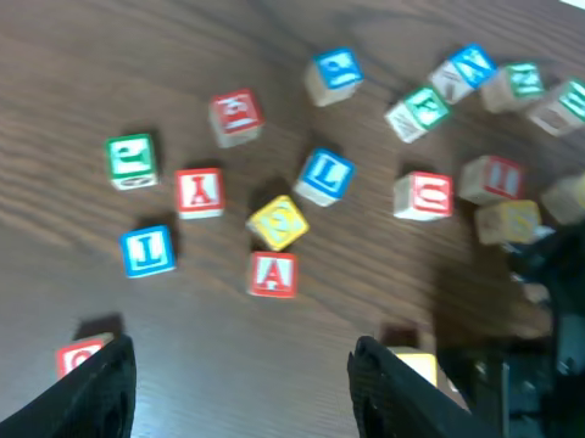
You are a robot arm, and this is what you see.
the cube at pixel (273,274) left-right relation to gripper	right
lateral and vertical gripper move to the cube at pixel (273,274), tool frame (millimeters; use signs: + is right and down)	[23, 82]
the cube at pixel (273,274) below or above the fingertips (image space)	above
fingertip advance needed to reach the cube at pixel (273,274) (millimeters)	158
